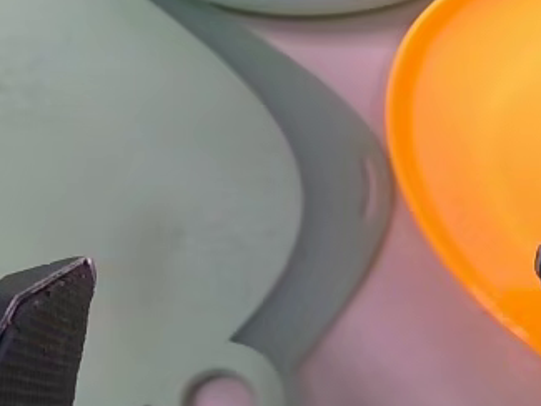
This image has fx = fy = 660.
How far off is point (55, 333) from point (382, 168) in m? Answer in a sentence.
Answer: Between point (382, 168) and point (55, 333), the distance is 0.144 metres.
Please give distance of point (466, 198) from point (142, 270). I need it in m. Answer in a sentence.
Answer: distance from point (466, 198) to point (142, 270) is roughly 0.097 metres
the camera and point (466, 198) more than 0.3 metres apart? Reply YES or NO.
Answer: NO
Give me the depth of point (142, 270). I need it in m. Answer in a sentence.
Answer: From the viewpoint of this photo, point (142, 270) is 0.186 metres away.
From the camera's point of view, is point (7, 67) more than 0.5 metres away? Reply YES or NO.
Answer: NO
